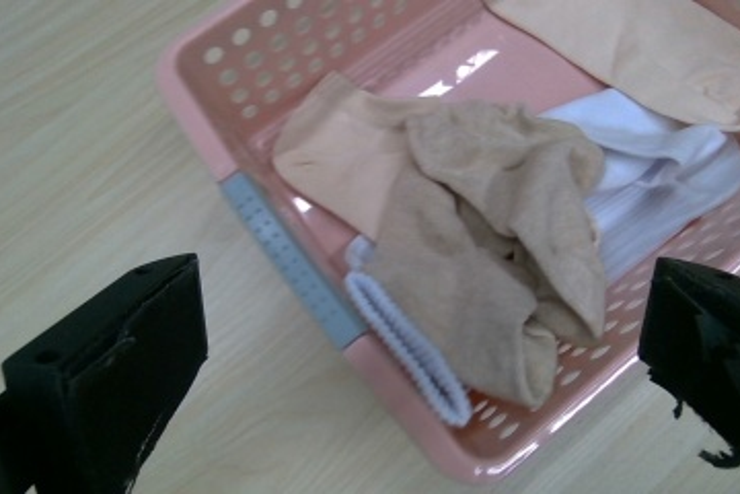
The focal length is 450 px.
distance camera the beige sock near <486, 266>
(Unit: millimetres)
190 mm

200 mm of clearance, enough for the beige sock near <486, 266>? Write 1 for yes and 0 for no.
1

